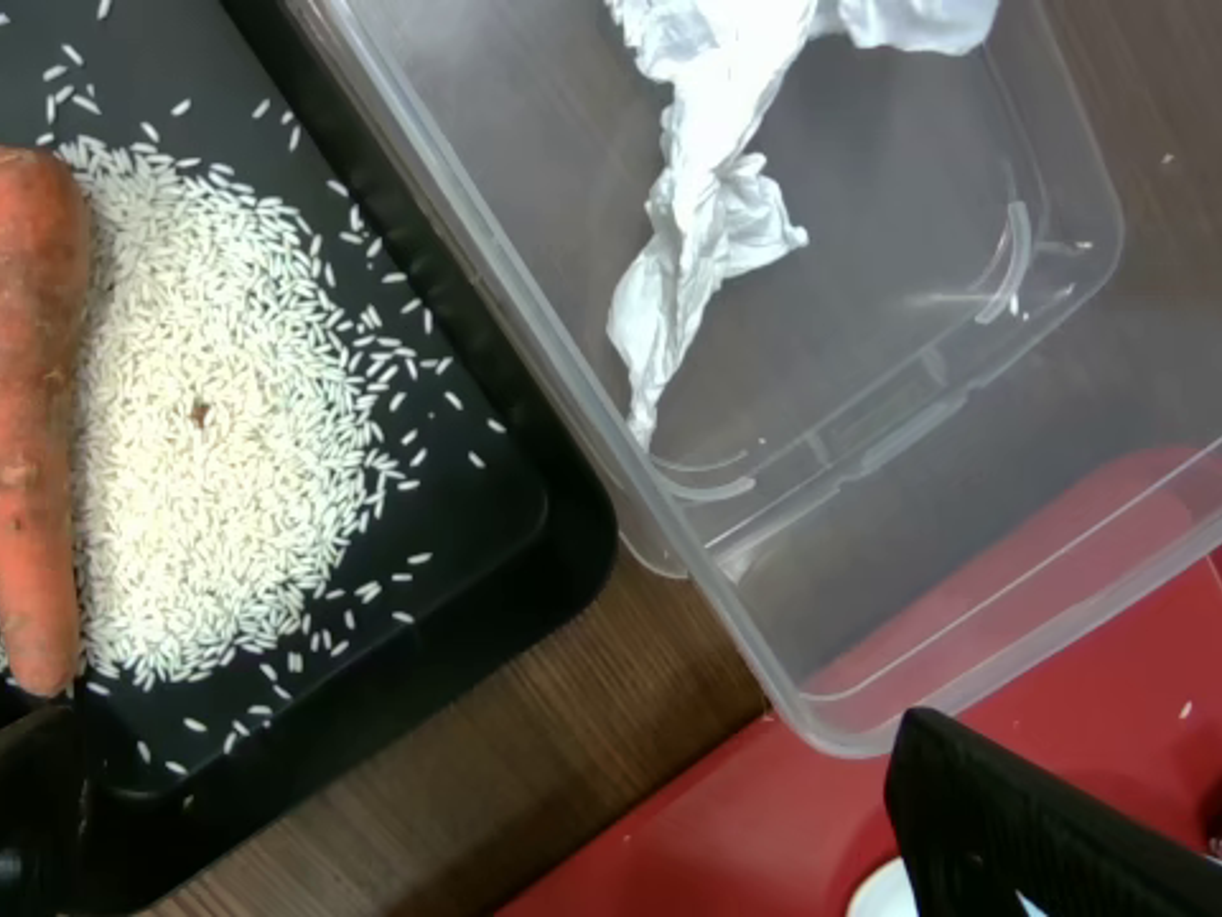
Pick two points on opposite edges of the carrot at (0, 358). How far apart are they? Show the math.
Actual size: about 12.5 cm
Edges: (0, 149), (0, 632)
Size in pixels = 632 - 149 = 483 px
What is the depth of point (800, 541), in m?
0.274
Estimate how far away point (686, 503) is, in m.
0.260
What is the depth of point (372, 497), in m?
0.247
